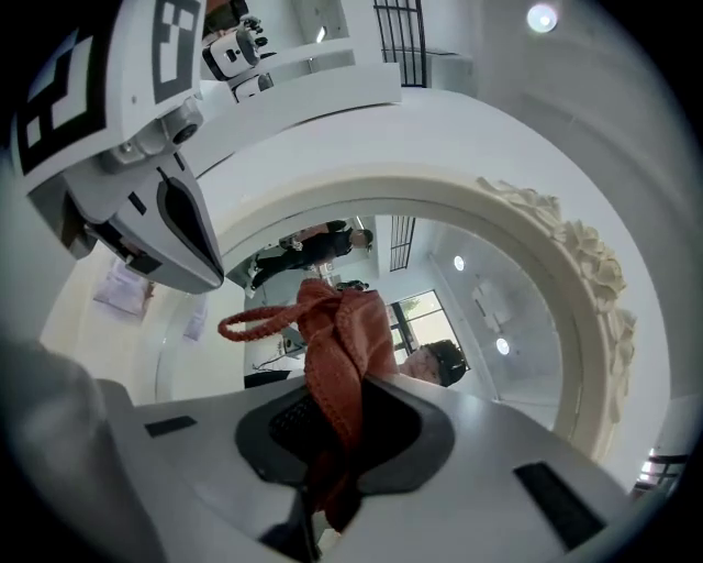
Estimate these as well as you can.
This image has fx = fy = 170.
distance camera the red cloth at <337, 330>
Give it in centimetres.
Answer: Roughly 7 cm
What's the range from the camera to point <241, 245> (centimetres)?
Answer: Roughly 24 cm
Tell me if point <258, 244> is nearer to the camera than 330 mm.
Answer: Yes
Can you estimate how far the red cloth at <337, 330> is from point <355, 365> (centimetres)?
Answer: Roughly 2 cm
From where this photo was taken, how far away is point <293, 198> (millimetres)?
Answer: Roughly 211 mm
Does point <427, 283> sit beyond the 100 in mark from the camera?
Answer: Yes
